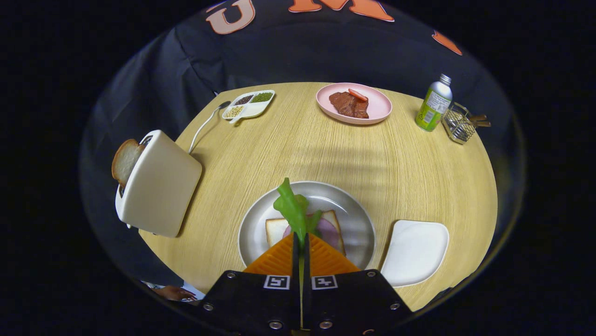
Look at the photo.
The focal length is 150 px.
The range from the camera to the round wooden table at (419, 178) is 9.2 inches.
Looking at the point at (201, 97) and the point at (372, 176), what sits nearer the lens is the point at (372, 176).
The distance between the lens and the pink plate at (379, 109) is 13.1 inches.
